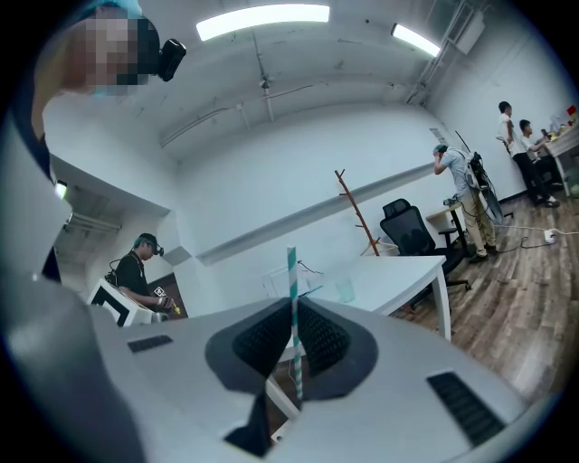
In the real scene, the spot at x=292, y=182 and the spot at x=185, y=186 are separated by 1.57 meters, point to point.
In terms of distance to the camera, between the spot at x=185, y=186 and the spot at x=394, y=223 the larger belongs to the spot at x=185, y=186.
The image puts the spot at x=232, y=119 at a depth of 1.56 meters.
